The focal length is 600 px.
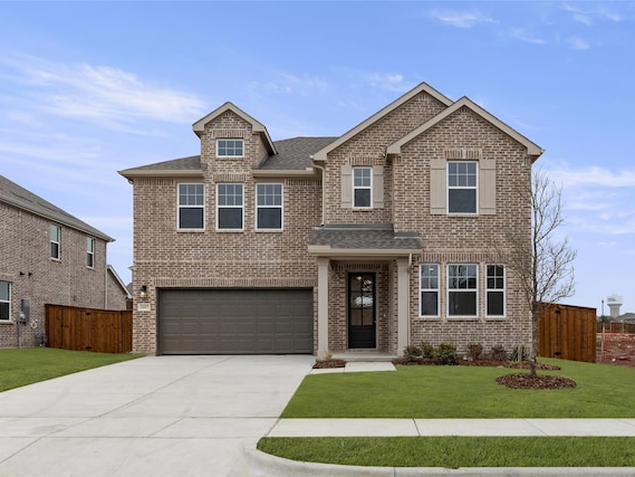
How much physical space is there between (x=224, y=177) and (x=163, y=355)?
6.45 meters

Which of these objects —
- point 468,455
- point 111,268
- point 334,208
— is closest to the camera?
point 468,455

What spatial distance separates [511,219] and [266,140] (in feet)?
29.0

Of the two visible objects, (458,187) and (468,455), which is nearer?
(468,455)

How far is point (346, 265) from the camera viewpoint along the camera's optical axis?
19005mm

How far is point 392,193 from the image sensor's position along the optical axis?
1866 cm

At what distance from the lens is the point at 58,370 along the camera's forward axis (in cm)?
1613

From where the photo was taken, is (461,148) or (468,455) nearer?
(468,455)

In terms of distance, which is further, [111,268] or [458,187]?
[111,268]

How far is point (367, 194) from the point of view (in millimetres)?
19073

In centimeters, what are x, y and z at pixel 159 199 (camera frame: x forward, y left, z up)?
(2067, 543, 134)

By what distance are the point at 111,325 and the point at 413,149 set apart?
41.9ft

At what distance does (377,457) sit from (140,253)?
50.3 ft

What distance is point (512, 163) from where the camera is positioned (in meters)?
18.2

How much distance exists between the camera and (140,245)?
20587 millimetres

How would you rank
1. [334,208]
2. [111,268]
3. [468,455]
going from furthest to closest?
[111,268] → [334,208] → [468,455]

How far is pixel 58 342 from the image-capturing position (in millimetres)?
24383

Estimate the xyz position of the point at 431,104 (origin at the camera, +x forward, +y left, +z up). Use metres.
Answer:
(19.85, -3.77, 4.44)

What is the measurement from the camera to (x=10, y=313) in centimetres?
2307

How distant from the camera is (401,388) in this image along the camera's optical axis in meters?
12.3

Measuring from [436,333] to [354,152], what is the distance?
20.3ft

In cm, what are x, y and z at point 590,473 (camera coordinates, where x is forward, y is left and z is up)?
(651, -298, -256)

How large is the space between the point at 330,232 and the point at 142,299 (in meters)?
7.13
